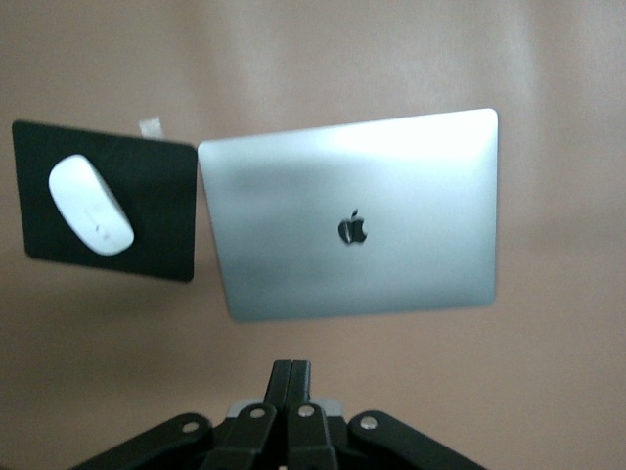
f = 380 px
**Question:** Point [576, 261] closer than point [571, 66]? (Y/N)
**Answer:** N.

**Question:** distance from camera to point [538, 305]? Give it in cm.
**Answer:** 42.7 cm.

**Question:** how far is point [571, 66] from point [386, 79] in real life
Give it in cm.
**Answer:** The distance is about 17.3 cm.

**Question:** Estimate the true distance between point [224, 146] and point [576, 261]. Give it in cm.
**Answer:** roughly 39.9 cm

